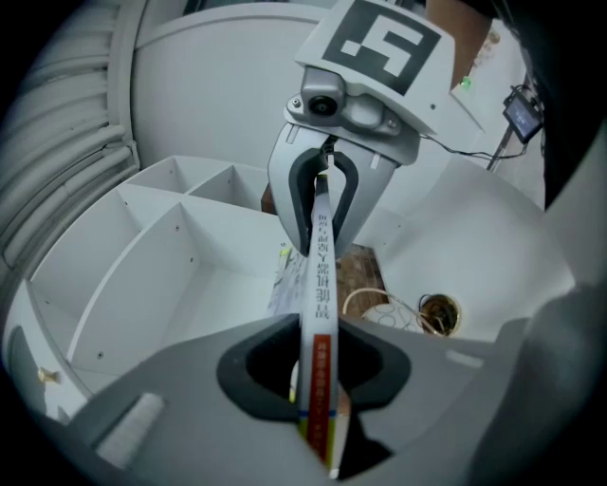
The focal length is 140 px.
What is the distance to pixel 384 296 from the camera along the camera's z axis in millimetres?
600

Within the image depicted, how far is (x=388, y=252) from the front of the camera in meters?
0.69

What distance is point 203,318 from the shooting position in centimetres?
32.3

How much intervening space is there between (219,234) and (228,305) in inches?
8.16

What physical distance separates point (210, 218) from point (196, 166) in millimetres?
394

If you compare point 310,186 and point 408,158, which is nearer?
point 408,158

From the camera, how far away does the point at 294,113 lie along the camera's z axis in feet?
0.27

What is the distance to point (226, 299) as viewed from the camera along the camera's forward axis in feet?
1.25

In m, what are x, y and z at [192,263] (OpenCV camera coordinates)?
(-0.358, 0.066, 0.376)

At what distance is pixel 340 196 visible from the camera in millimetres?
574

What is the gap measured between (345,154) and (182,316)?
1.673 ft

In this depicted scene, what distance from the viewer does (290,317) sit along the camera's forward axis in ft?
0.32

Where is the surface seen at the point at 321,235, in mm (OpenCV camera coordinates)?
(12, -5, 115)

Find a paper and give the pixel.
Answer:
[285,280]

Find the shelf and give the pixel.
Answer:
[162, 255]

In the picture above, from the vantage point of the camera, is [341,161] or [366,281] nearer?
[341,161]

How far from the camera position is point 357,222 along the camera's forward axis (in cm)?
11.1

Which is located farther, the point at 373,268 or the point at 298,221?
the point at 373,268

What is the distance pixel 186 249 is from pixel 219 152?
0.47m
